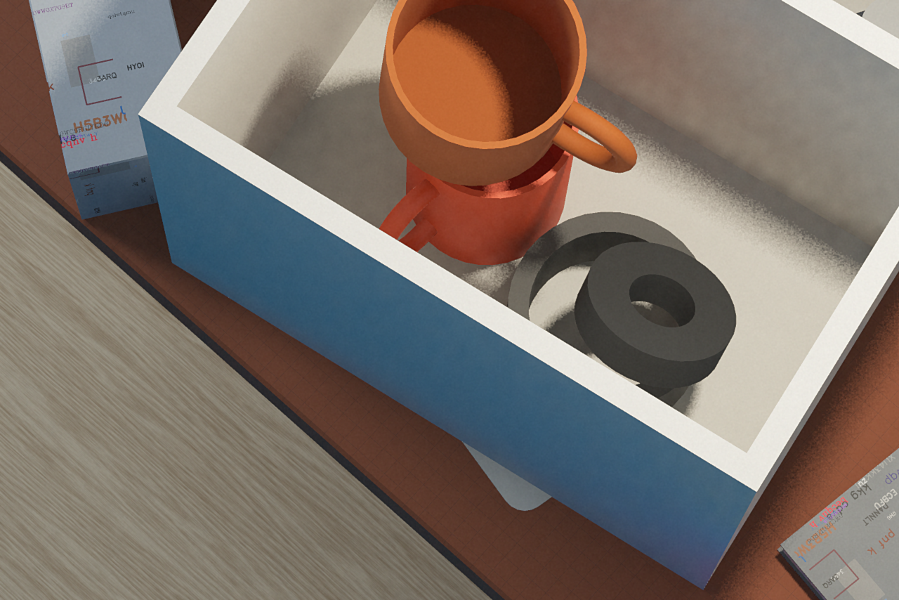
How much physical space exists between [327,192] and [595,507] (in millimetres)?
208

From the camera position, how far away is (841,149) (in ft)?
4.717

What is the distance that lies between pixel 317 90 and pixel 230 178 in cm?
23.7

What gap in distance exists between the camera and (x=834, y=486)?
1497 millimetres

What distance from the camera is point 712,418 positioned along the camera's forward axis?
59.11 inches

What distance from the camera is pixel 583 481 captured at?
1427mm

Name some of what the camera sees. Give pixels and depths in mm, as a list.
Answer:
- mug (491, 89): 1421 mm

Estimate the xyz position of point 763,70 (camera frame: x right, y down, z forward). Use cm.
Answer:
(14.1, -10.3, 140.8)

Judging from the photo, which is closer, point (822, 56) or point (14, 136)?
point (822, 56)

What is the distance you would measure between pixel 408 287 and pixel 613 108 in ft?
0.897

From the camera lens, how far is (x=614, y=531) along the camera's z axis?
4.857 feet

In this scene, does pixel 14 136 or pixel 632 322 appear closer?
pixel 632 322

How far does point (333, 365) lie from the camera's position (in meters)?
1.508

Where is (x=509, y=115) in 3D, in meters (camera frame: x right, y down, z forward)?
(0.027, -0.083, 1.419)

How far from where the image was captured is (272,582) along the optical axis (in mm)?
2308

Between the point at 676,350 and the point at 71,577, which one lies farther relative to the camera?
the point at 71,577

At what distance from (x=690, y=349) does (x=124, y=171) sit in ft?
0.917

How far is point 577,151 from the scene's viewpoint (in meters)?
1.397
